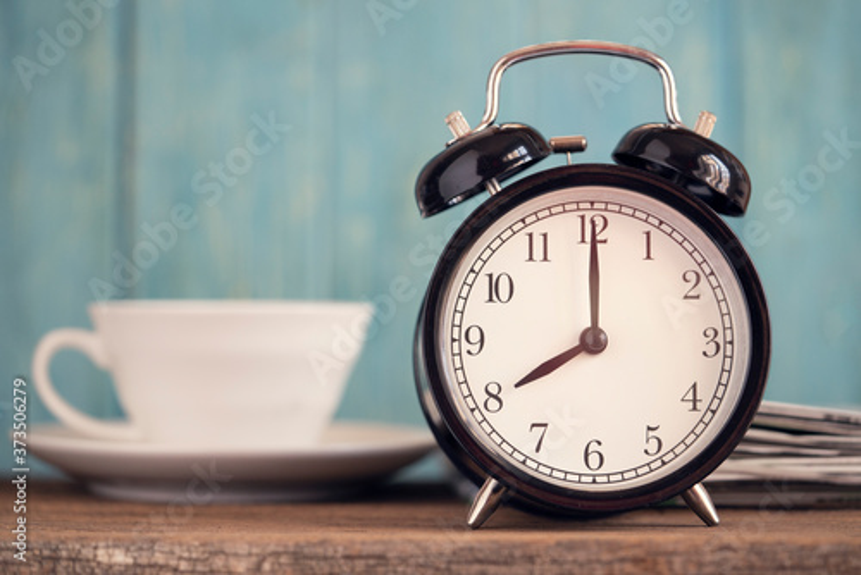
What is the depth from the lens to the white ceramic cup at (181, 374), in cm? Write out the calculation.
Edges: (31, 372), (351, 372)
Physical size across the line of sight ≈ 10.6 cm
Size in pixels = 351 − 31 = 320 px
Focal length ≈ 2120 px
Depth = focal length × physical size / size in pixels = 2120 × 10.6 / 320 = 70.2 cm
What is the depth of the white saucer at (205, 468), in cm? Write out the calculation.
Edges: (28, 450), (436, 448)
Physical size across the line of sight ≈ 13.1 cm
Size in pixels = √((436 − 28)² + (450 − 448)²) = 408 px
Depth = focal length × physical size / size in pixels = 2120 × 13.1 / 408 = 68.1 cm
